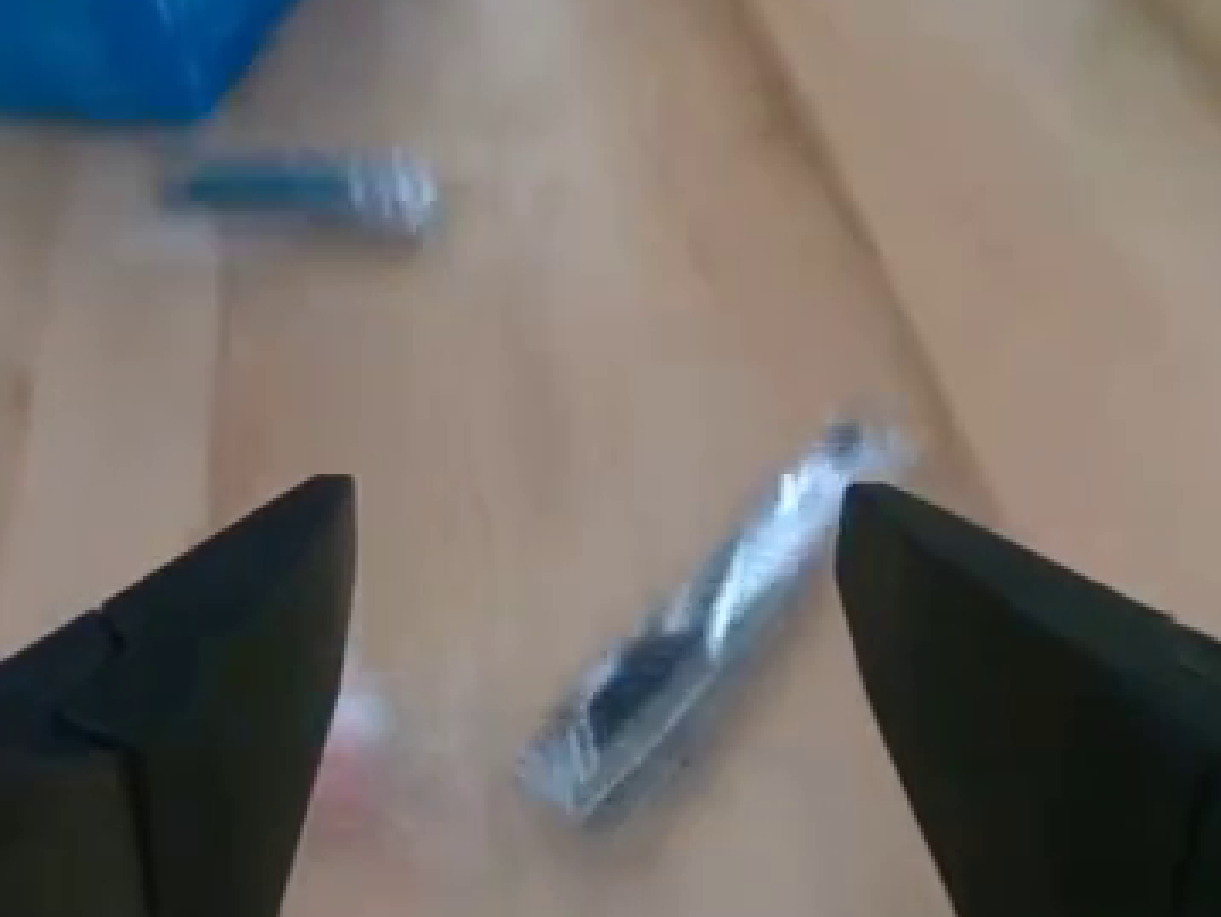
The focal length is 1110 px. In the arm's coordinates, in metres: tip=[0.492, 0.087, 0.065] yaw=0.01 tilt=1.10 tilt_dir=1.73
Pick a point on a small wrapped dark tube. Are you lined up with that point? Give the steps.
Small wrapped dark tube: at (704, 628)
Where the gripper would land if lowered straight down: (724, 769)
Gap right in the image ≈ -0.001 m
Gap up in the image ≈ 0.022 m
Image right, in the arm's axes = (cos(yaw), sin(yaw)) = (cos(0.01), sin(0.01)) = (1.000, 0.010)
Image up, in the arm's axes = (-sin(yaw), cos(yaw)) = (-0.010, 1.000)
Move = gap right × image right + gap up × image up = -0.001 × (1.000, 0.010) + 0.022 × (-0.010, 1.000) = (-0.001, 0.022) m
New position = tip + move = (0.492, 0.087) + (-0.001, 0.022) = (0.491, 0.109) m
Distance to move = √((-0.001)² + 0.022²) = 0.022 m
Lined up (within 0.02 m)? 0.022 ≥ 0.02, so no
